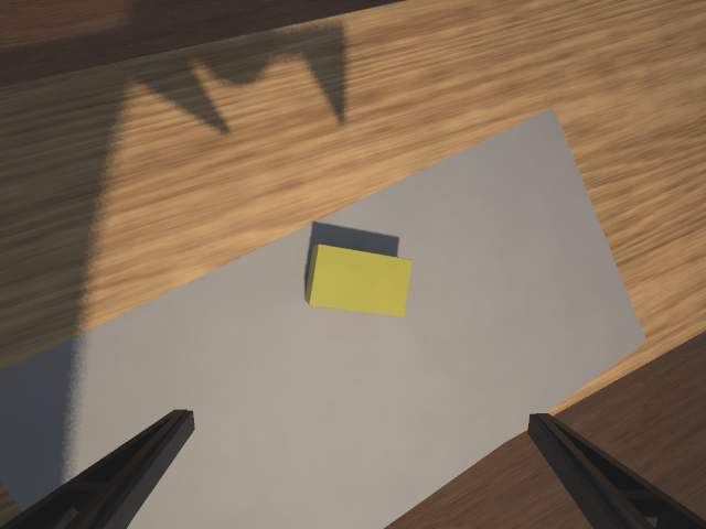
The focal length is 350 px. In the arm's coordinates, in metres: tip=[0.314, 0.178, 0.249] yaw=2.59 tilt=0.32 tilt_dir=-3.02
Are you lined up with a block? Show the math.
Block: at (357, 280)
Spot straight below the gripper: (294, 304)
Offset right in the image ≈ 0.056 m
Offset up in the image ≈ 0.027 m
Image right, in the arm's axes = (cos(yaw), sin(yaw)) = (cos(2.59), sin(2.59)) = (-0.852, 0.524)
Image up, in the arm's axes = (-sin(yaw), cos(yaw)) = (-0.524, -0.852)
Move = offset right × image right + offset up × image up = 0.056 × (-0.852, 0.524) + 0.027 × (-0.524, -0.852) = (-0.062, 0.006) m
Target = tip + move = (0.314, 0.178) + (-0.062, 0.006) = (0.252, 0.184) m
Length of the move = √((-0.062)² + 0.006²) = 0.062 m
Lined up (within 0.02 m)? 0.062 ≥ 0.02, so no
